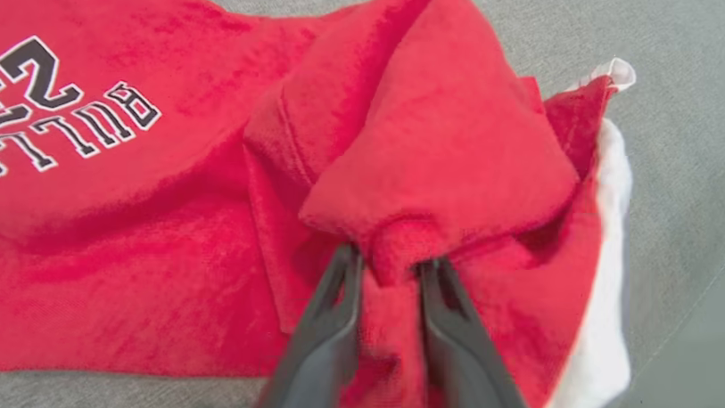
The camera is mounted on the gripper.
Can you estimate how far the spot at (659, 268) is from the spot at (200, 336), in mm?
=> 240
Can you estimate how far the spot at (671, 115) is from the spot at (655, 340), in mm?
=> 145
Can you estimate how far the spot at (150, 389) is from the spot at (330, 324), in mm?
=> 86
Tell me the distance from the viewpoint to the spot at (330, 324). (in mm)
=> 77
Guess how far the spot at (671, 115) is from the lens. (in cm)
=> 27.6
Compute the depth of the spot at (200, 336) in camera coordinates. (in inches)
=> 5.2
